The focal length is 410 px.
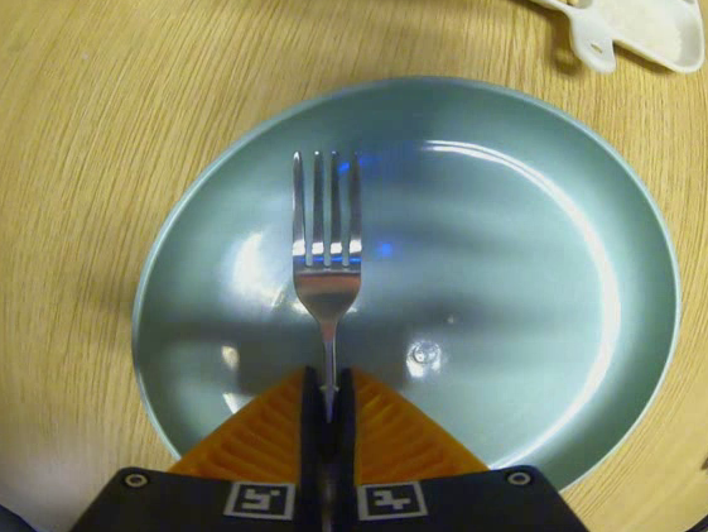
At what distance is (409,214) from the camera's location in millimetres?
154

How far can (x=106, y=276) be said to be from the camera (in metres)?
0.163

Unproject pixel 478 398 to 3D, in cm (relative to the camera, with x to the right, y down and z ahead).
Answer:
(5.3, 6.6, 16.3)

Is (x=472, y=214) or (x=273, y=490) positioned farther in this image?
(x=472, y=214)

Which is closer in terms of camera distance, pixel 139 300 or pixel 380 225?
pixel 139 300

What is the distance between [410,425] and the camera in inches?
4.32

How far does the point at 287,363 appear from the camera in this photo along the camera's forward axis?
15.4 centimetres

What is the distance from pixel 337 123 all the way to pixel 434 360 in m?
0.110

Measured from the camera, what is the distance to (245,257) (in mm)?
149

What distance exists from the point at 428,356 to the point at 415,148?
0.093m

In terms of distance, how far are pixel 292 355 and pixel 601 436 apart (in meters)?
0.142

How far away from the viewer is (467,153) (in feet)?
0.491

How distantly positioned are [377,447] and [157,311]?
0.293 ft

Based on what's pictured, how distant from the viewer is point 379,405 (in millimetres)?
123

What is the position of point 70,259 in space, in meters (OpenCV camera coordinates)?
(-0.133, 0.002, 0.163)

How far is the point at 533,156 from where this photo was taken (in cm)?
14.5

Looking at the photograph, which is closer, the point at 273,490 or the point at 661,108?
the point at 273,490

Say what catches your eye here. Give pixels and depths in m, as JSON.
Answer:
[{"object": "silver metal fork", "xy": [327, 241], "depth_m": 0.148}, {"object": "round pale blue-green ceramic plate", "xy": [524, 241], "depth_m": 0.155}, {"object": "white divided dish", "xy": [587, 39], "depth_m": 0.136}, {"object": "light wooden round table", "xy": [46, 153], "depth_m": 0.158}]
